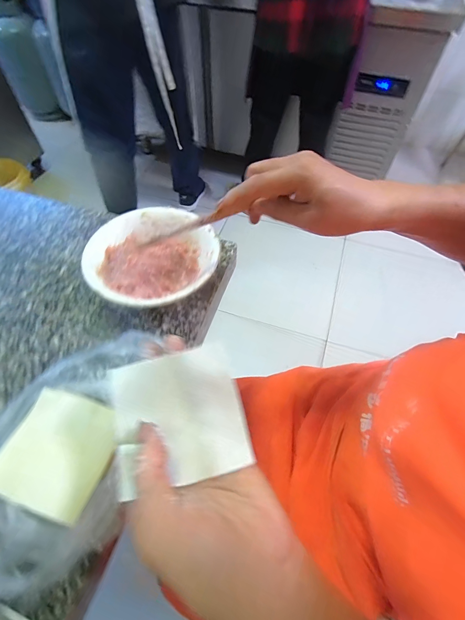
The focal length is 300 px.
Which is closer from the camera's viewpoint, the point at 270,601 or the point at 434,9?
the point at 270,601

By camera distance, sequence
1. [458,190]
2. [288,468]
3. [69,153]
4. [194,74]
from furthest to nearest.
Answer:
[69,153]
[194,74]
[288,468]
[458,190]

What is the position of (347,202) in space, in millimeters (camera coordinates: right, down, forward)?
(99, -93, 259)

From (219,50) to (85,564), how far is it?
166.2 cm

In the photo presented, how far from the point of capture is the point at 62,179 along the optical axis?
1813 millimetres

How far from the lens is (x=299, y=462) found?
0.430 meters

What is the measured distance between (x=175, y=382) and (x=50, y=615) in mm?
188

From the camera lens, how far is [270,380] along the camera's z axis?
0.551m

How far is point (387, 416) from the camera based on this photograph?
0.282m

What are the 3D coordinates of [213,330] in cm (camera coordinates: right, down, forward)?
(-7.6, 8.3, 123.2)

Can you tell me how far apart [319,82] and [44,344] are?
1323 mm

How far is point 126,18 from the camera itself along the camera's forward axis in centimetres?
78.6

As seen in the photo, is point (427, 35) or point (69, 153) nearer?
point (427, 35)

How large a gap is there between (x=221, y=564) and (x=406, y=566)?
0.167 m

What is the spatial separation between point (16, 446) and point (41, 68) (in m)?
2.653

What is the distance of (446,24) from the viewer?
101.3cm

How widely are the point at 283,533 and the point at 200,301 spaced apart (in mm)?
246

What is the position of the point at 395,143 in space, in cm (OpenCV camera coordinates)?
(74.3, -75.7, 136.6)

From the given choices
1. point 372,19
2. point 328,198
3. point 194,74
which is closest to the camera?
point 328,198

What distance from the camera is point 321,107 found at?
4.108ft

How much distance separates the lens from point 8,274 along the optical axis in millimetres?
381

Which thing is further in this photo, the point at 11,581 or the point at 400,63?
the point at 400,63

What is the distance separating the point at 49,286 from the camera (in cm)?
37.1
